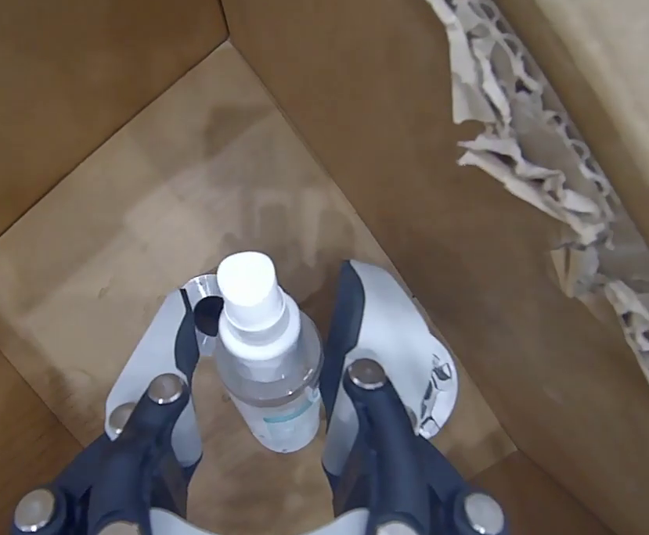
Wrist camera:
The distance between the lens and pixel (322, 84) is 12.7 cm.
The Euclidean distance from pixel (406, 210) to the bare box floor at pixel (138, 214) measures 14.4 cm.
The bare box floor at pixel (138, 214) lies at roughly 19.8 cm from the camera.
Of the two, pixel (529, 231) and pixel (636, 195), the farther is pixel (529, 231).
